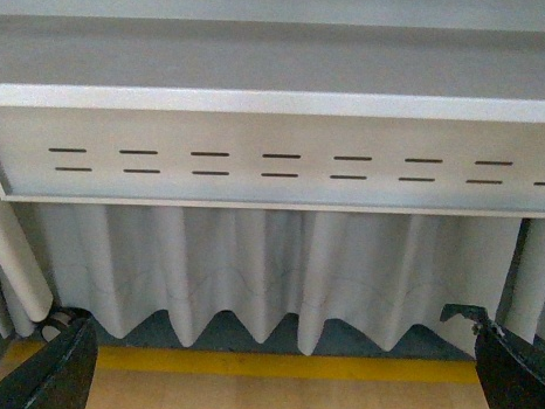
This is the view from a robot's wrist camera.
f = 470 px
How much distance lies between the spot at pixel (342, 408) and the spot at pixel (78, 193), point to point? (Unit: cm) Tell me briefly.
Roughly 53 cm.
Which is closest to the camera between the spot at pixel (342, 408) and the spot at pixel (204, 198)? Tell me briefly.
Going with the spot at pixel (204, 198).
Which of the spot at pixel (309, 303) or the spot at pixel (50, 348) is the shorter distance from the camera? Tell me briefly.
the spot at pixel (50, 348)
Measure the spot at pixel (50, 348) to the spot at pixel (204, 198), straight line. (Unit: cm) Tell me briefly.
Just about 54 cm.
